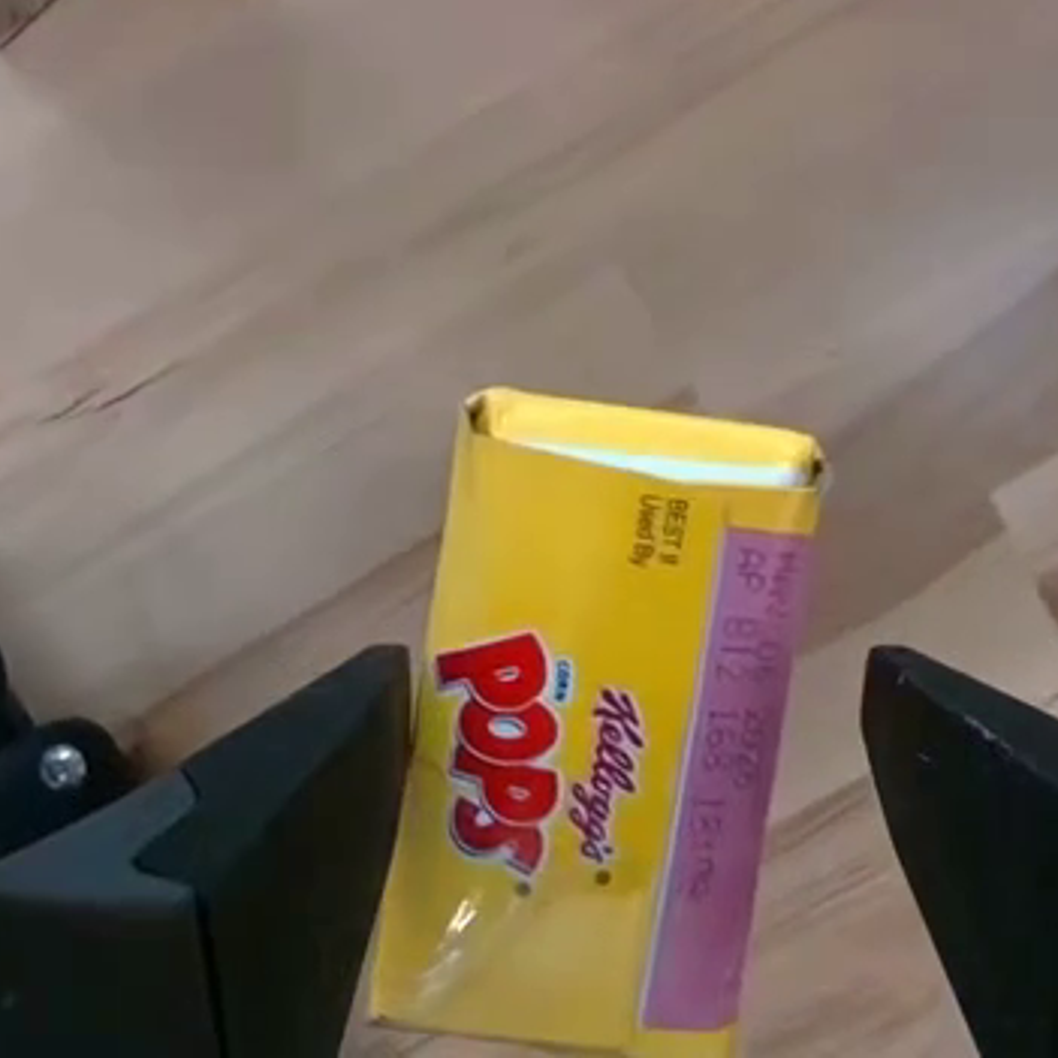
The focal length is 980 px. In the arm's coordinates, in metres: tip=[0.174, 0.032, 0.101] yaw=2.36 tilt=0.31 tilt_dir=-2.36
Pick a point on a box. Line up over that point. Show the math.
Box: at (601, 761)
Going straight down, the gripper lands at: (651, 693)
Offset right in the image ≈ -0.006 m
Offset up in the image ≈ -0.005 m
Image right, in the arm's axes = (cos(yaw), sin(yaw)) = (cos(2.36), sin(2.36)) = (-0.710, 0.704)
Image up, in the arm's axes = (-sin(yaw), cos(yaw)) = (-0.704, -0.710)
Move = offset right × image right + offset up × image up = -0.006 × (-0.710, 0.704) + (-0.005) × (-0.704, -0.710) = (0.008, -0.001) m
Goal = tip + move = (0.174, 0.032) + (0.008, -0.001) = (0.182, 0.031) m
Distance to move = √(0.008² + (-0.001)²) = 0.008 m
Lined up to begin with (within 0.02 m)? 0.008 < 0.02, so yes
